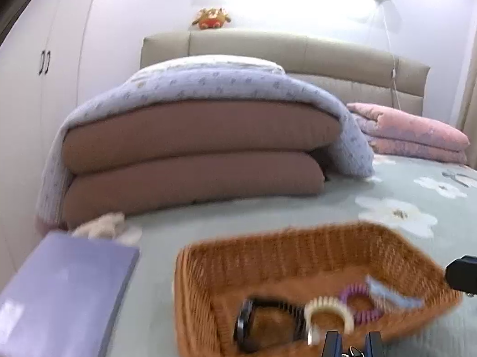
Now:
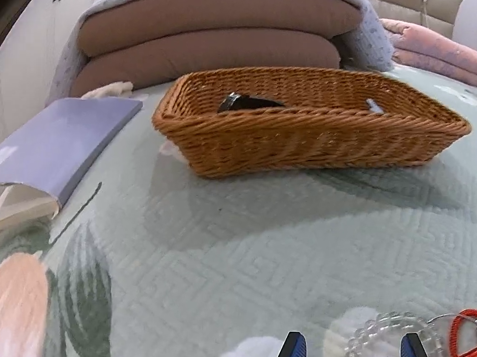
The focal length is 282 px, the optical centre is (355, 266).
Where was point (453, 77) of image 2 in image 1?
[429, 158]
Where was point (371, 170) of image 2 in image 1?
hidden
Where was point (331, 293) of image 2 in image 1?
out of view
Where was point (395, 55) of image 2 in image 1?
[372, 144]
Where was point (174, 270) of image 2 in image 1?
out of view
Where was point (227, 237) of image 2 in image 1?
out of view
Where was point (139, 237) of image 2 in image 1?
out of view
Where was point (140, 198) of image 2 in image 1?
out of view
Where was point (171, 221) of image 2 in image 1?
out of view
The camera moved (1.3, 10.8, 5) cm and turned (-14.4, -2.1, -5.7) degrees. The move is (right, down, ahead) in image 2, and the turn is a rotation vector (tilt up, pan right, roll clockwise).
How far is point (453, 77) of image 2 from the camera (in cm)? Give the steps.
Match in image 1: (429, 158)
Lens distortion: too large to triangulate
Depth ≈ 110.3 cm
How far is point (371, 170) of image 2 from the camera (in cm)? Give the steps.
Match in image 1: hidden, so can't triangulate
Depth ≈ 25.4 cm
